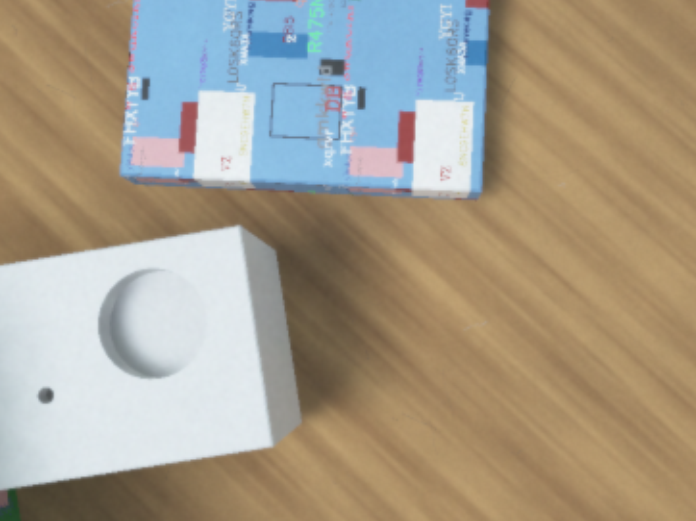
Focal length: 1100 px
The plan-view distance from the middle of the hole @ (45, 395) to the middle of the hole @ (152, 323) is 32 millimetres.
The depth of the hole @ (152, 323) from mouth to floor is 12 millimetres.
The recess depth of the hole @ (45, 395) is 7 millimetres.
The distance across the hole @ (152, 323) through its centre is 28 millimetres.
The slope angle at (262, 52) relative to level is 0 deg.
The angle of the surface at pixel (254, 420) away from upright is 90 deg.
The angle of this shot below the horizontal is 85 deg.
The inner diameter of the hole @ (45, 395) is 4 millimetres.
